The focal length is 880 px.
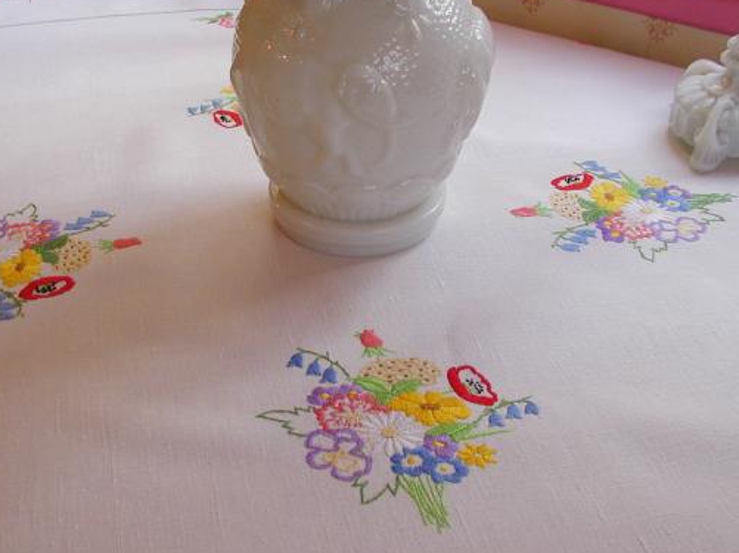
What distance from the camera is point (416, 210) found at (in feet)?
2.56

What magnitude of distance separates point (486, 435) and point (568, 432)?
0.05 m

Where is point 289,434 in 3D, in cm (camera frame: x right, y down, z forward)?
(-5, 10, 58)

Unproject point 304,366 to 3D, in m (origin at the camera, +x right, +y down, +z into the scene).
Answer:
(-0.05, 0.07, 0.64)

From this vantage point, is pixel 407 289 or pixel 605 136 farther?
pixel 605 136

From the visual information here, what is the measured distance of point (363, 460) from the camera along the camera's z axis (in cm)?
57

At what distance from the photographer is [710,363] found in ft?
2.15

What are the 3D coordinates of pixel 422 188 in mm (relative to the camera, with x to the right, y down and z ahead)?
(45, -75, 750)

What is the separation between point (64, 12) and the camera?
1.25 meters

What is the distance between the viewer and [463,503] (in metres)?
0.54

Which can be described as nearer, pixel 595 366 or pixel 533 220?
pixel 595 366

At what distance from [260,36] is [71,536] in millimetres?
385

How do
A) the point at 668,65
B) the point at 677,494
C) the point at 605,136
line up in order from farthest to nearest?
1. the point at 668,65
2. the point at 605,136
3. the point at 677,494

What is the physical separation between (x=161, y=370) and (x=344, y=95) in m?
0.24

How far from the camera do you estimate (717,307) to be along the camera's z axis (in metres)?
0.72

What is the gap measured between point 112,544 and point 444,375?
256 mm

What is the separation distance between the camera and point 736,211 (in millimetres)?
853

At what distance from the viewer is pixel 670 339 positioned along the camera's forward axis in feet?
2.23

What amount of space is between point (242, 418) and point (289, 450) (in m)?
0.05

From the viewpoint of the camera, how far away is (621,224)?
0.83 metres

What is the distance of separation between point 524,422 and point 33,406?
33 centimetres

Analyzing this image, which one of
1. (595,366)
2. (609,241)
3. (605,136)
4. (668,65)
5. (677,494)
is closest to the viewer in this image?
(677,494)

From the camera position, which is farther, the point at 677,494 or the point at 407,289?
the point at 407,289
